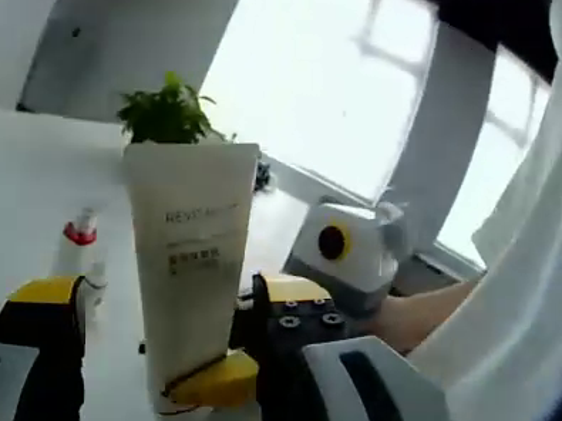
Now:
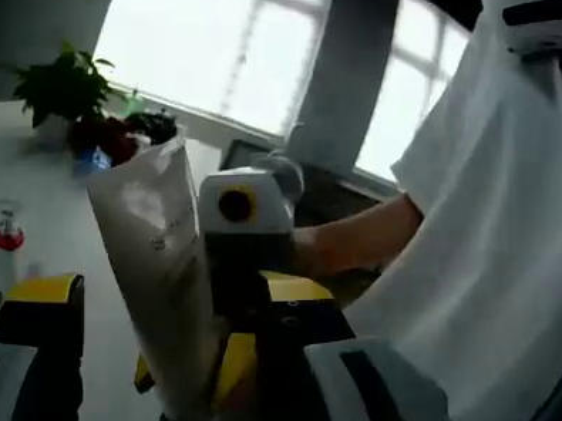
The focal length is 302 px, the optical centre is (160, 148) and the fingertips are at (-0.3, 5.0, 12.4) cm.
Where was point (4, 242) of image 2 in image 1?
[76, 236]
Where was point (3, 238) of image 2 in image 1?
[76, 232]
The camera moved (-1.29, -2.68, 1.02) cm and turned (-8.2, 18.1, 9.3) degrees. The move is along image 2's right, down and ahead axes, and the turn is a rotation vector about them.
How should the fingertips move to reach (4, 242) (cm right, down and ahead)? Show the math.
In image 1: (76, 236)
Lens distortion: too large to triangulate
Depth by eye ~ 30.7 cm
Right of the camera ~ -18.3 cm
Down from the camera ~ 11.0 cm
Offset = (right, down, depth) - fingertips = (-18.3, 11.0, 30.7) - (-0.3, 5.0, 12.4) = (-18.0, 6.0, 18.3) cm
Between the fingers? no
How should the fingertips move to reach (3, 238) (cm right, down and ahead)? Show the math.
In image 1: (76, 232)
Lens distortion: too large to triangulate
Depth by eye ~ 30.8 cm
Right of the camera ~ -18.5 cm
Down from the camera ~ 10.5 cm
Offset = (right, down, depth) - fingertips = (-18.5, 10.5, 30.8) - (-0.3, 5.0, 12.4) = (-18.2, 5.5, 18.4) cm
Between the fingers? no
